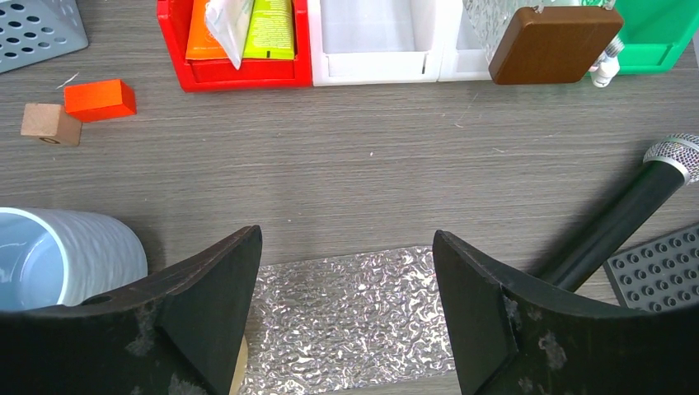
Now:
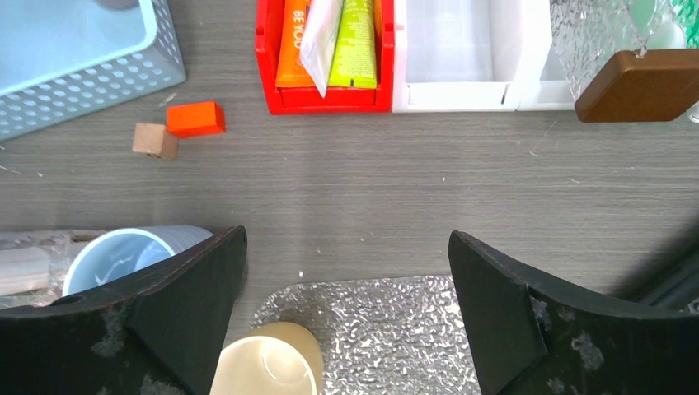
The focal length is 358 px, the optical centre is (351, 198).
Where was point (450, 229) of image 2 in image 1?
[380, 205]
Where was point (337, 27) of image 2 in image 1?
[251, 0]
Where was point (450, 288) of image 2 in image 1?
[383, 265]
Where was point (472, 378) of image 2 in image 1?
[411, 357]
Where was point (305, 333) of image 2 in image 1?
hidden
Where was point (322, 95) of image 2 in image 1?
[237, 67]
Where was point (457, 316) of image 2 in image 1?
[392, 293]
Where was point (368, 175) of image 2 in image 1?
[294, 153]
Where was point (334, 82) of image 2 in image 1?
[249, 54]
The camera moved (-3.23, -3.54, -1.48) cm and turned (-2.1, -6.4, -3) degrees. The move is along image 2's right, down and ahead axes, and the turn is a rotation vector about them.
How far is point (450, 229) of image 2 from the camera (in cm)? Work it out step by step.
Match in image 1: (380, 205)
Lens distortion: small
With the camera's turn undone = (380, 205) rotated by (2.1, 6.4, 3) degrees = (421, 194)
Disparity in y = 194 - 229 = -35 px
Pixels from centre = 194 - 198 = -4 px
Depth = (focal length × move down - pixels from centre × move ahead) / disparity = (358 × (-3.54) - (-4) × (-1.48)) / (-35) = (-1267.32 - 5.92) / (-35) = -1273.24 / (-35) = 36.4 cm
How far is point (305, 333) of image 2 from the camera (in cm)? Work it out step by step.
Match in image 1: hidden, so can't triangulate
Depth ≈ 30.6 cm
